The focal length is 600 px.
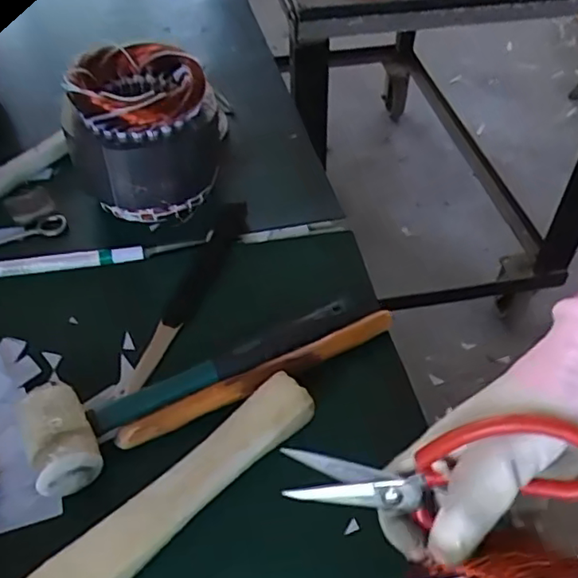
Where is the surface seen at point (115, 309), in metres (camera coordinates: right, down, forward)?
(-0.157, 0.018, 0.543)

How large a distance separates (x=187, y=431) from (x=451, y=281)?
53.08 inches

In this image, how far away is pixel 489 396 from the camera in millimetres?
297

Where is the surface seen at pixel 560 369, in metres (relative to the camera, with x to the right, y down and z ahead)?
(0.126, 0.038, 0.279)

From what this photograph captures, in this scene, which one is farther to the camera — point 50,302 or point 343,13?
point 343,13

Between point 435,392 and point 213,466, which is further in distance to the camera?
point 435,392

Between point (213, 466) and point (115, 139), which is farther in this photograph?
point (115, 139)

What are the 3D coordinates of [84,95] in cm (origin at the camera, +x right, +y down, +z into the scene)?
(-17.4, -16.5, 51.3)

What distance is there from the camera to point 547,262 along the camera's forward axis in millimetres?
1265

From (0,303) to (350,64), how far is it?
1555 millimetres

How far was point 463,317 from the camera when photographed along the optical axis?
139.2cm

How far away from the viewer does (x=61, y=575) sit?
0.370 m

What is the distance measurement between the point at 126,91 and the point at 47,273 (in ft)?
0.614

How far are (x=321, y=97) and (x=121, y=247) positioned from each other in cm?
92.3

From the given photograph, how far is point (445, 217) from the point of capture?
1718 millimetres

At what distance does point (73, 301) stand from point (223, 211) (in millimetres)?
167

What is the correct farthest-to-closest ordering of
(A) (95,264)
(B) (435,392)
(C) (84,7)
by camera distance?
(B) (435,392) → (C) (84,7) → (A) (95,264)

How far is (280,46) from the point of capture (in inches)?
80.58

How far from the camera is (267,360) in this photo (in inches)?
19.22

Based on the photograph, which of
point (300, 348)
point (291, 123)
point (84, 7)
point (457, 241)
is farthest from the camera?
point (457, 241)

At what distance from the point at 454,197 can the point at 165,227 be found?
131.3cm

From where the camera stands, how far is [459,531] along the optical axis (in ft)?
0.888

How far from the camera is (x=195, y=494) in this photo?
412 mm
